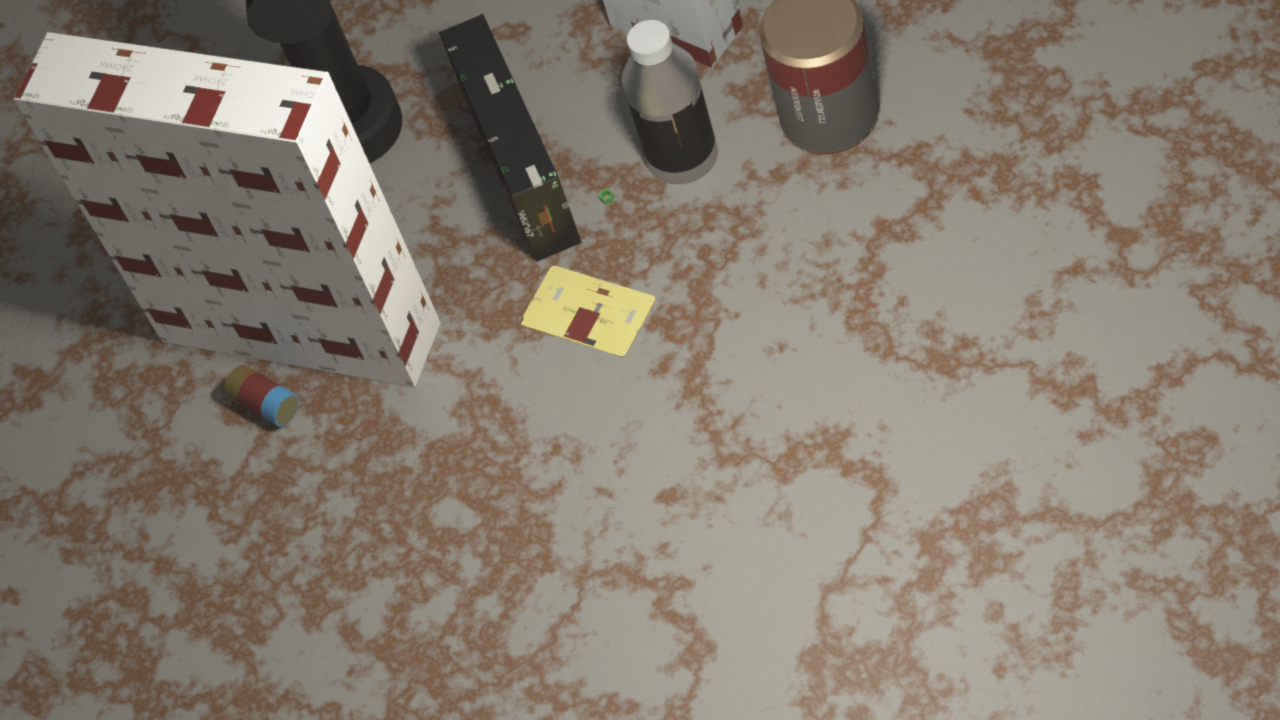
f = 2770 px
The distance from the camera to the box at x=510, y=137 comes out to 1.99 m.
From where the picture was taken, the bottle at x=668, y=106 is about 1.96 m away.
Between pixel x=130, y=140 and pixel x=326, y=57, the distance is 0.25 m.
